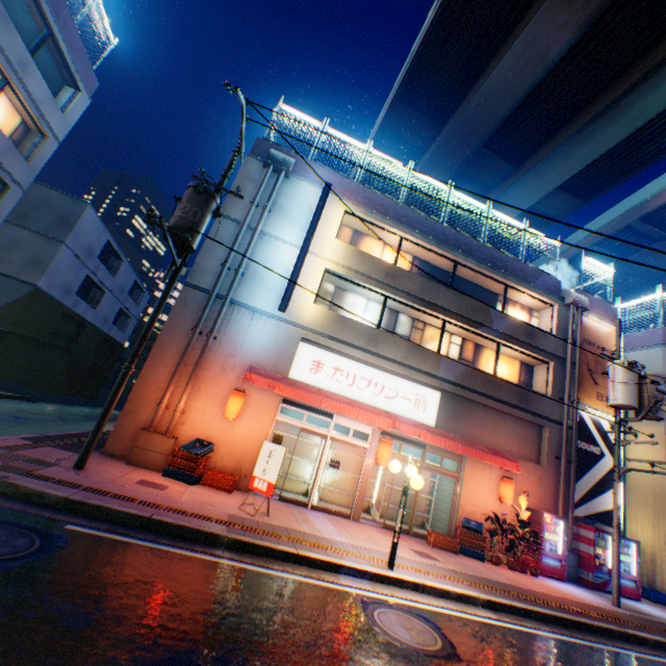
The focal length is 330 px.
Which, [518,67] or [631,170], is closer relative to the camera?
[518,67]

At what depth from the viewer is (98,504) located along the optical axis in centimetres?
568

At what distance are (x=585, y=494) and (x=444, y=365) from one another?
7910 millimetres

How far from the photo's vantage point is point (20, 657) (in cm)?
262

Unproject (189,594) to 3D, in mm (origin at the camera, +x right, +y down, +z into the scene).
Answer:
(-1808, 3306, 4207)

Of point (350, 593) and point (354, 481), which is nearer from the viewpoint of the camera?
point (350, 593)

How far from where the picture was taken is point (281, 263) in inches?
496

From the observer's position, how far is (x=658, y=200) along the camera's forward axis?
2422 cm

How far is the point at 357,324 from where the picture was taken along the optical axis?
12891 mm

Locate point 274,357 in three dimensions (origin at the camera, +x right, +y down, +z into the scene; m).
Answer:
(-2.06, 0.86, 11.68)

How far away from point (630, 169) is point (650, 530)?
23.5m

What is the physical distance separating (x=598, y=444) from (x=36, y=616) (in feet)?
60.7

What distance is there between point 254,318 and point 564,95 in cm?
2397

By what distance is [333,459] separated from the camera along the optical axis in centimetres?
1325

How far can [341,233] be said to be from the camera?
14.9 meters

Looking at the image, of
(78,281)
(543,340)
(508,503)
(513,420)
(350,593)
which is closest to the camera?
(350,593)

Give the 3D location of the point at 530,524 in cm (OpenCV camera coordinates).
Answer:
(739, 720, 1248)

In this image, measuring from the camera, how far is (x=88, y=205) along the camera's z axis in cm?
2086

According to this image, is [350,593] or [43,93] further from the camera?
[43,93]

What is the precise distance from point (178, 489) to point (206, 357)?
13.7 ft

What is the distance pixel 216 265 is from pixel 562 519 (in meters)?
15.7

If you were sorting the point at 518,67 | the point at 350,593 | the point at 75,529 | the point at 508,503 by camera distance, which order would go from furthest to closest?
the point at 518,67, the point at 508,503, the point at 350,593, the point at 75,529

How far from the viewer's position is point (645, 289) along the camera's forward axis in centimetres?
3253
